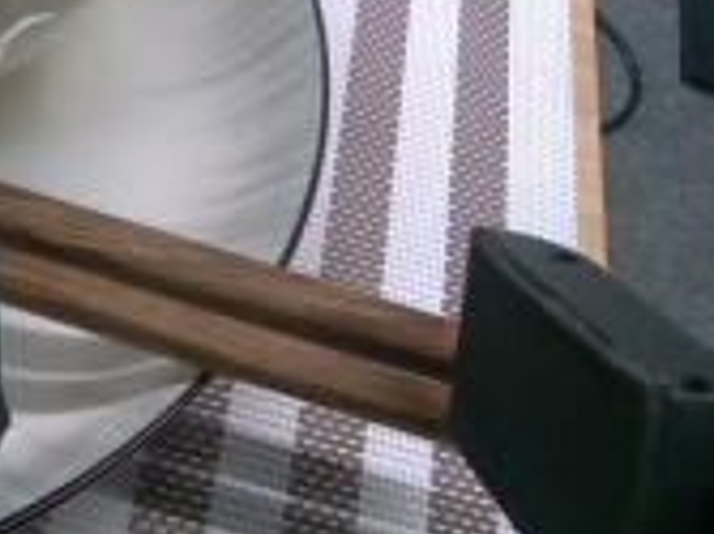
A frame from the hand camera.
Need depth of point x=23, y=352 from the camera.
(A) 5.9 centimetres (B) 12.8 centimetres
B
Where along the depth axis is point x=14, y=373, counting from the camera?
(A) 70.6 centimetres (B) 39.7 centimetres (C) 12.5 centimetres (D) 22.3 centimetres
C
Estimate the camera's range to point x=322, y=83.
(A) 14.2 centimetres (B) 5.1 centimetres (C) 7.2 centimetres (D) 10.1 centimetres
A
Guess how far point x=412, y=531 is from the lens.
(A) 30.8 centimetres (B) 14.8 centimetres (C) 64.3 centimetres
B
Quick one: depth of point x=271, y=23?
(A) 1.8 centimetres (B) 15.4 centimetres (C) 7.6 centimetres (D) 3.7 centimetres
B
